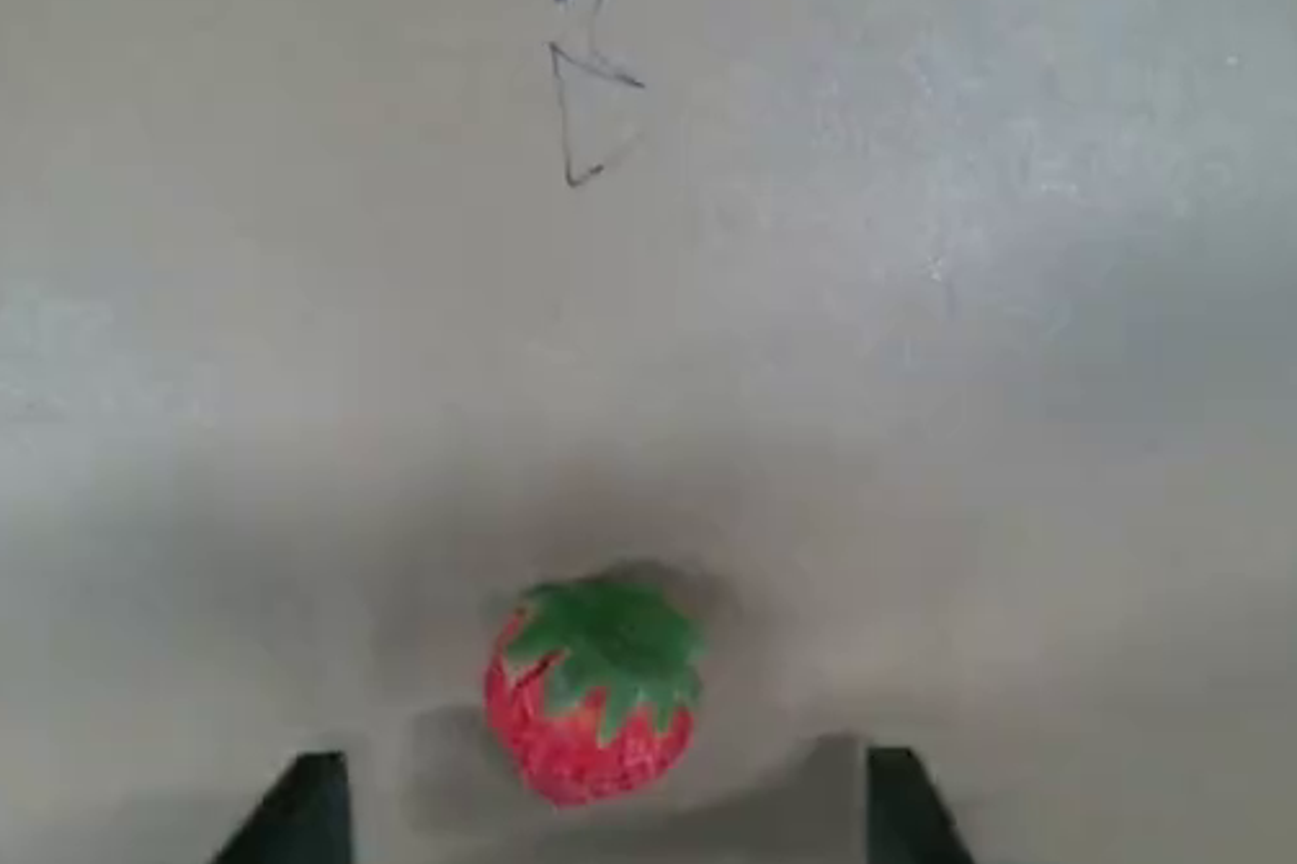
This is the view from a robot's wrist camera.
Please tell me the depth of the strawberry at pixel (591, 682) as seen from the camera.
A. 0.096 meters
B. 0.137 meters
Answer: B
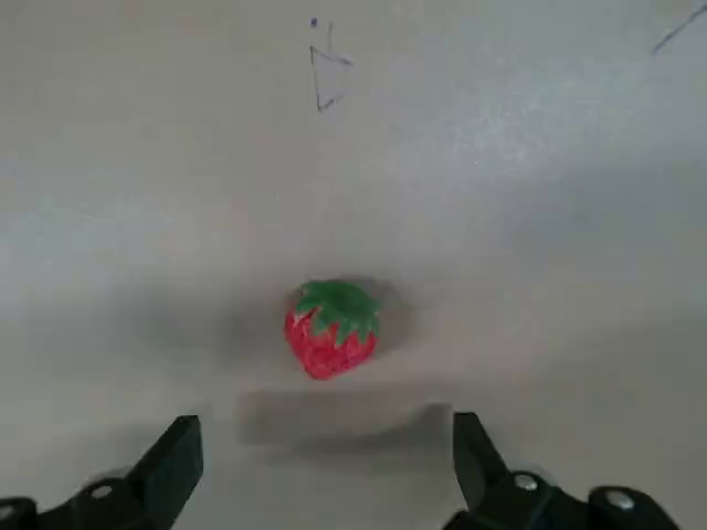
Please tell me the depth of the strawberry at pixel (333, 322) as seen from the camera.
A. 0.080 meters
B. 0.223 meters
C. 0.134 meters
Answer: C
